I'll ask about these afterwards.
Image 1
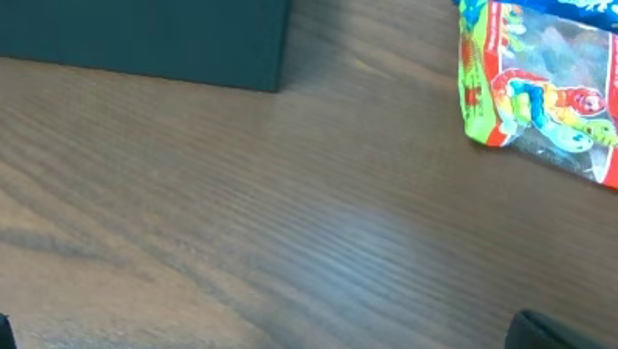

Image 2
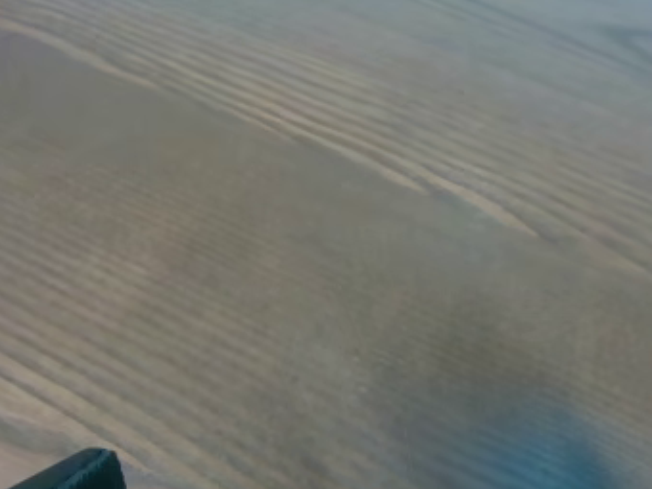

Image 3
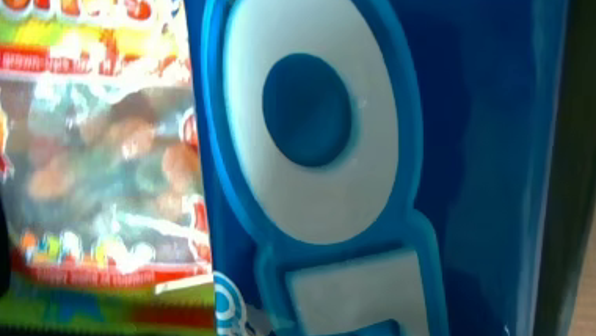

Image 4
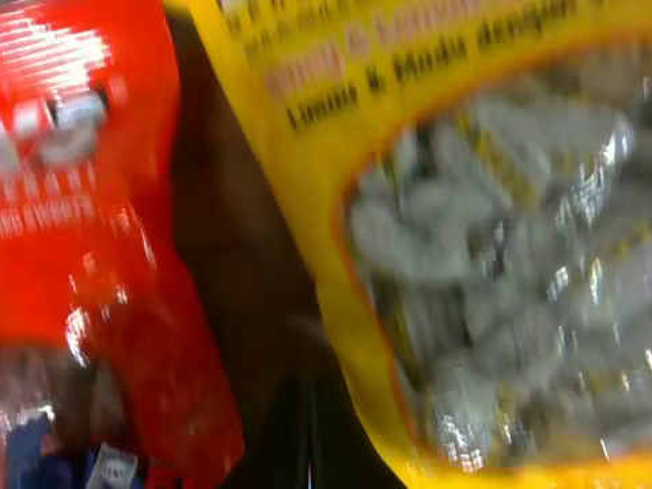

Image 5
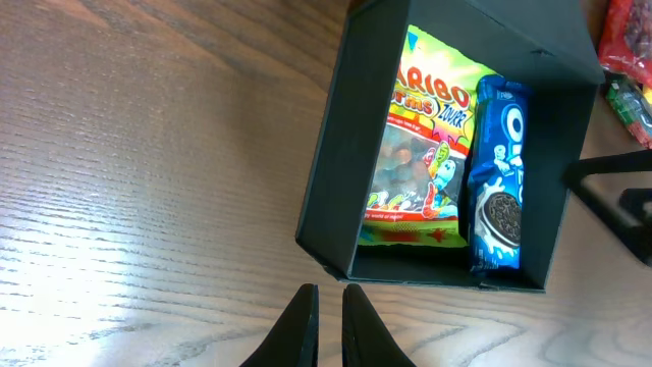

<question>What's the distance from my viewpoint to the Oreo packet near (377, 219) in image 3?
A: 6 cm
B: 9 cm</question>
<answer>A</answer>
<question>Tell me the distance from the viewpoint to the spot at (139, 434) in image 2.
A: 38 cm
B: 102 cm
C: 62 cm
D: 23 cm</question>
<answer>D</answer>
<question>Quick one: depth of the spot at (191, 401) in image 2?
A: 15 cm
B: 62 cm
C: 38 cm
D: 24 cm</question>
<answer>D</answer>
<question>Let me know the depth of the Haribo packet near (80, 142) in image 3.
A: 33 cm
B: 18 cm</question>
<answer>B</answer>
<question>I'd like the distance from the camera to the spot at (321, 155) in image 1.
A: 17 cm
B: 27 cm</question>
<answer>B</answer>
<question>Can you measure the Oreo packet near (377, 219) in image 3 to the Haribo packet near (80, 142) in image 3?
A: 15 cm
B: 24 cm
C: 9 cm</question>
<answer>A</answer>
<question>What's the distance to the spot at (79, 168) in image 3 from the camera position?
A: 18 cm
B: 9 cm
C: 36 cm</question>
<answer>A</answer>
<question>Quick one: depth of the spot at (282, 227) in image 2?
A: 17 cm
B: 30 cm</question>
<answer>B</answer>
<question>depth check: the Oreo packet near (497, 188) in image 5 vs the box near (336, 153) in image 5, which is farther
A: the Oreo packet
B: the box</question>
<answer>A</answer>
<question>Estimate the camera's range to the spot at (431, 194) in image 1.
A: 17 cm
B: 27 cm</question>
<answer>B</answer>
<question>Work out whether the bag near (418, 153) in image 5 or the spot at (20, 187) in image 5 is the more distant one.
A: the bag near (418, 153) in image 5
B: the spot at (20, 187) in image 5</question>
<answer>A</answer>
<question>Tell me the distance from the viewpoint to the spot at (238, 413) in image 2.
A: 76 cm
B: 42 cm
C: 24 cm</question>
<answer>C</answer>
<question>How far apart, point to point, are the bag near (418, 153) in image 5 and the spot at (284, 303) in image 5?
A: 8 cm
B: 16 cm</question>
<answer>B</answer>
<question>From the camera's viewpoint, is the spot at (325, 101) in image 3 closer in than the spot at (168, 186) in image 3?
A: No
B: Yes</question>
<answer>B</answer>
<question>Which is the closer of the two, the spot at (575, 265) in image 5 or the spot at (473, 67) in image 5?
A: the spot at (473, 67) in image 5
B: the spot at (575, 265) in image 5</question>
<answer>A</answer>
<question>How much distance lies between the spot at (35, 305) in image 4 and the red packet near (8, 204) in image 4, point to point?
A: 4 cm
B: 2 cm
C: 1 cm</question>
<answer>B</answer>
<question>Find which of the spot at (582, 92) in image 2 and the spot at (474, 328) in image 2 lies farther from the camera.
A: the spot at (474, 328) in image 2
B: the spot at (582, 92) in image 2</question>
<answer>B</answer>
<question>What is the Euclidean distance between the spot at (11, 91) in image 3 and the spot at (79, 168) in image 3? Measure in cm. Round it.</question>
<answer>3 cm</answer>
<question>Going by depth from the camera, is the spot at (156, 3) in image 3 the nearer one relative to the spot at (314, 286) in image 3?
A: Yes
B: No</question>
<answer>B</answer>
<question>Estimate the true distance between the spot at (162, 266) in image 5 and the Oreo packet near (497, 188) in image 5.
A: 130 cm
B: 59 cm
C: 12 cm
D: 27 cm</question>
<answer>D</answer>
